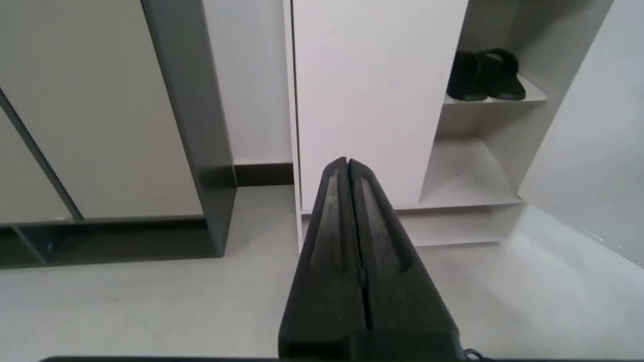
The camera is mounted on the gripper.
Between point <12, 231> and point <70, 91>, the one lying at greater depth is point <12, 231>.
From the lens, point <595, 213> is about 0.61 m away.
Ranking point <468, 89> and point <262, 147> by depth, the farther comes out as point <262, 147>.
The image puts point <82, 309> at a depth of 0.67 m.
